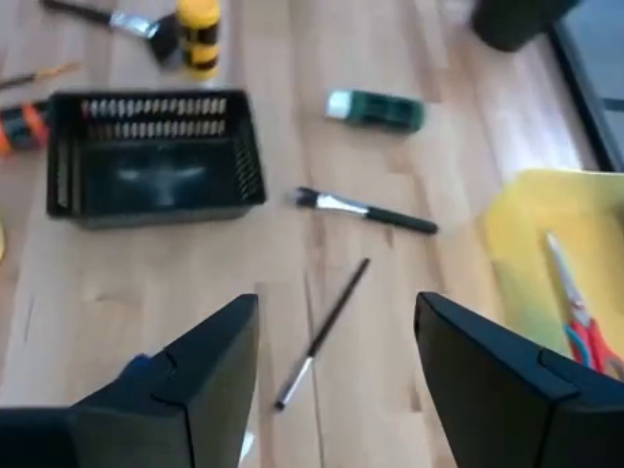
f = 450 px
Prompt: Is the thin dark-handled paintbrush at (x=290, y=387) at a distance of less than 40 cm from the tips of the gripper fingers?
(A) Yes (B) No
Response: A

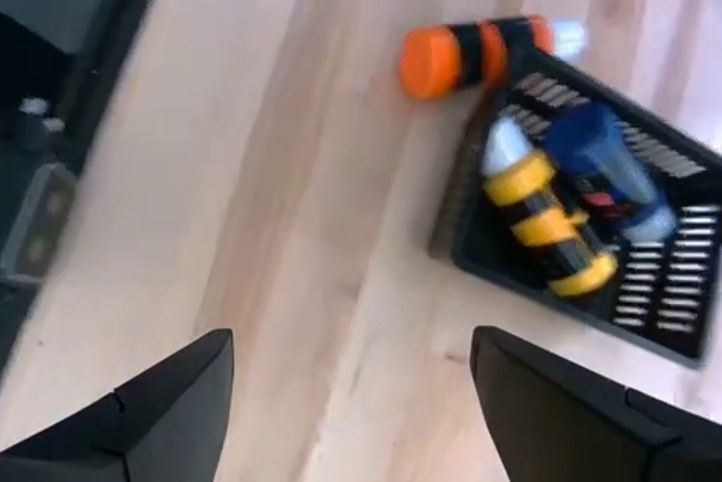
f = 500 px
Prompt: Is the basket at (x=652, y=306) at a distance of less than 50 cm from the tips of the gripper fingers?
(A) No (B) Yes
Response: B

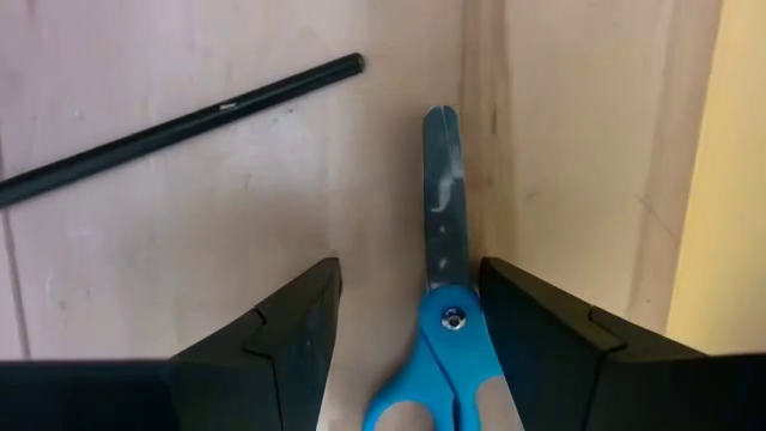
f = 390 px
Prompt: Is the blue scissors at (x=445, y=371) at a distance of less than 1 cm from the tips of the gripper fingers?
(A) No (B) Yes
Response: A

